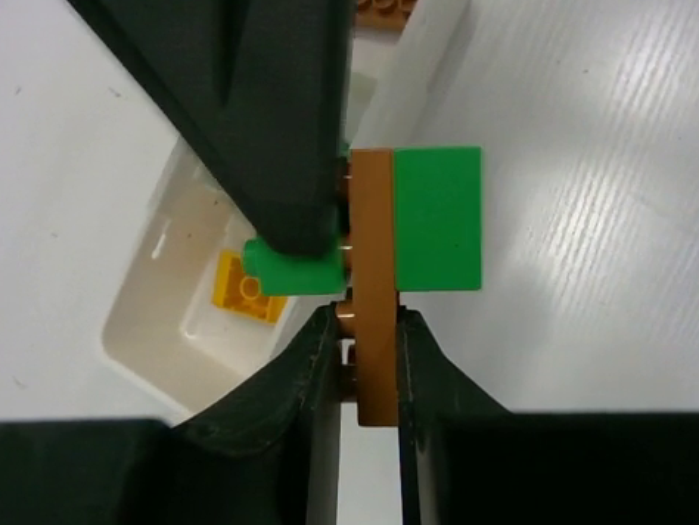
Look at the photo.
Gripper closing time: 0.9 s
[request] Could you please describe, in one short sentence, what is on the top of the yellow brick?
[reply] It has raised round studs on it.
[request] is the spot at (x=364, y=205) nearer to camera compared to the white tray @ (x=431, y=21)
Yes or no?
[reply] Yes.
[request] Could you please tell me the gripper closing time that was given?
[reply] 0.9 s
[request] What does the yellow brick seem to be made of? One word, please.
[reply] Plastic
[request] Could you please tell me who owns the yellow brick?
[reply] The photo can't show that.
